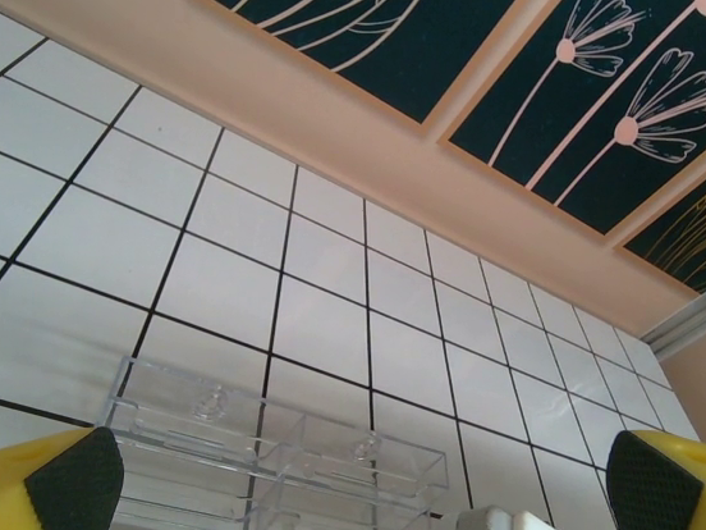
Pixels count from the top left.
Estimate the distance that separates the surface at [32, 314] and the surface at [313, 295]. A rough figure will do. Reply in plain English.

Roughly 24 cm in a straight line.

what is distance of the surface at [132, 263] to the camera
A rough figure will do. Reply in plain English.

The depth is 41 cm.

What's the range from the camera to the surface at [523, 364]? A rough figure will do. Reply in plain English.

Its depth is about 62 cm.

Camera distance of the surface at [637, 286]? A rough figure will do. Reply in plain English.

Around 84 cm.

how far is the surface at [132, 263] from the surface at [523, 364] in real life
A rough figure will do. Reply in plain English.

It's about 46 cm.

